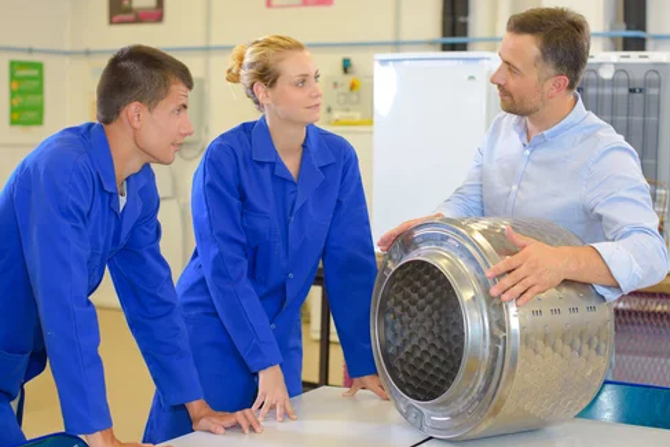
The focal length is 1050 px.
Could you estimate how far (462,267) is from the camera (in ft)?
6.09

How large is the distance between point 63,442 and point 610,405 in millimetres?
1150

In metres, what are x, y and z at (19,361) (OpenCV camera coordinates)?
(-0.63, 0.28, 2.09)

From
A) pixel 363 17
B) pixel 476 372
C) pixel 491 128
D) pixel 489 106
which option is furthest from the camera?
pixel 363 17

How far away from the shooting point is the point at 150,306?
2.17 metres

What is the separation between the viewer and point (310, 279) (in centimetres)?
248

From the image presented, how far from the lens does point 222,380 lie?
2.46 metres

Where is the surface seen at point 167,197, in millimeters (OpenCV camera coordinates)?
(-1173, -183, 7319)

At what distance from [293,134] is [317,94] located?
108mm

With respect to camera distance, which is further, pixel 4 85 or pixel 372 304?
pixel 4 85

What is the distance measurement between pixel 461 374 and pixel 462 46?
14.9 ft

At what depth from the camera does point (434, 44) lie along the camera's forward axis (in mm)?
6273

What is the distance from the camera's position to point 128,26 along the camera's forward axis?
24.7 ft

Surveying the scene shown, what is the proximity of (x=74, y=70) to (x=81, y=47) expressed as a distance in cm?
18

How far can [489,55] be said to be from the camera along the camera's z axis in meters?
4.52

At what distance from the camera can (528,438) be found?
2.00 m

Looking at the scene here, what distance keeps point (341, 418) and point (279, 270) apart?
1.37 feet

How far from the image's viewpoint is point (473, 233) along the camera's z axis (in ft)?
6.19

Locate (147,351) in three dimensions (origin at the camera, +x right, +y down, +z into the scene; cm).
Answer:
(-39, 27, 220)

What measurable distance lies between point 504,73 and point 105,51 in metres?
5.95

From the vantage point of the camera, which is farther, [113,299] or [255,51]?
[113,299]

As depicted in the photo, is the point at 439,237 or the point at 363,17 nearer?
the point at 439,237

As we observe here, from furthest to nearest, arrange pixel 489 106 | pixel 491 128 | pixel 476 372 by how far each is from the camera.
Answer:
pixel 489 106 > pixel 491 128 > pixel 476 372
